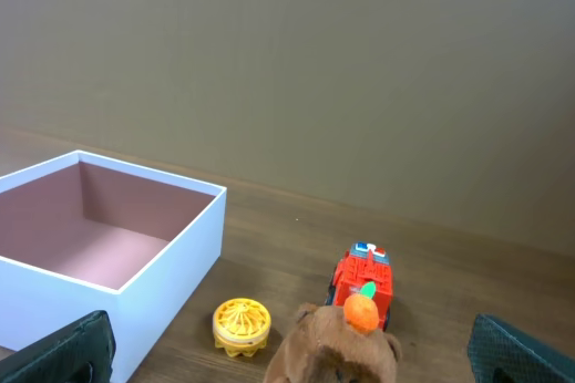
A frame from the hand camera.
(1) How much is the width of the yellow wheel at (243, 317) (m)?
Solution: around 0.049 metres
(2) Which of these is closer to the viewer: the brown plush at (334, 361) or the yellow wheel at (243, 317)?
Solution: the brown plush
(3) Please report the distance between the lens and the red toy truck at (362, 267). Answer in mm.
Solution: around 346 millimetres
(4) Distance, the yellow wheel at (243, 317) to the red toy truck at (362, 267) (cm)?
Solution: around 12.1 centimetres
